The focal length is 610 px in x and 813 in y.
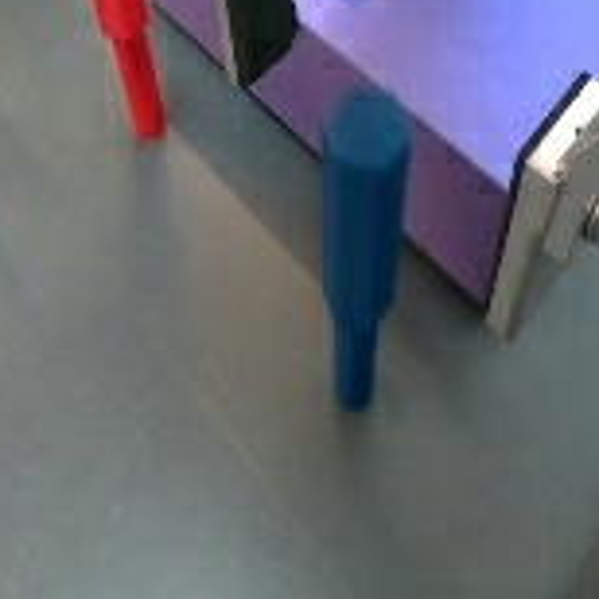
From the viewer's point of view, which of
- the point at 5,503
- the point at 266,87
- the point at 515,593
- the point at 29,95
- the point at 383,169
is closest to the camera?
the point at 383,169

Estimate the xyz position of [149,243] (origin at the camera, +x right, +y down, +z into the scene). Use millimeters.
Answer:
(-63, -18, 264)

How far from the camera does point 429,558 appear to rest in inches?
7.85

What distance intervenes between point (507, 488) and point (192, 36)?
8.92 inches

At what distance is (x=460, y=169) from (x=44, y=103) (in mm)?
210

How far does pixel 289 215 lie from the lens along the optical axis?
267 mm

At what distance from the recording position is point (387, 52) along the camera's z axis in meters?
0.228

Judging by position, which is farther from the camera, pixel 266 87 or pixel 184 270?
pixel 266 87

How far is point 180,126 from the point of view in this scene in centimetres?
29.4

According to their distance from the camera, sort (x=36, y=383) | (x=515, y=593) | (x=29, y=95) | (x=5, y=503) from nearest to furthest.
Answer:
(x=515, y=593) → (x=5, y=503) → (x=36, y=383) → (x=29, y=95)

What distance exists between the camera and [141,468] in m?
0.219

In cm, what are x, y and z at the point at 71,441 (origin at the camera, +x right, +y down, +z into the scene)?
(-8.2, 3.8, 22.5)

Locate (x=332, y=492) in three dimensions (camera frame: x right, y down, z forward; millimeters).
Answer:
(12, 50, 212)

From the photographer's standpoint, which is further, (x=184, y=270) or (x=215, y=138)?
(x=215, y=138)

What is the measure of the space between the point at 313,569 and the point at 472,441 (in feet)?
0.218

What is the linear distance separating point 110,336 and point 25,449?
43 mm

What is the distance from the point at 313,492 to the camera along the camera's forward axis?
0.694 ft

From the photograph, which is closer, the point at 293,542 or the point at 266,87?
the point at 293,542

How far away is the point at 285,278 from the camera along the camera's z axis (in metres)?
0.252

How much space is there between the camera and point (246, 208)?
27.0 centimetres

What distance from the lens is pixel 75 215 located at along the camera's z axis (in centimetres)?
27.2

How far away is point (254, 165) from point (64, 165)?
0.088 metres

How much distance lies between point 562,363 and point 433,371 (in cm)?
5.0
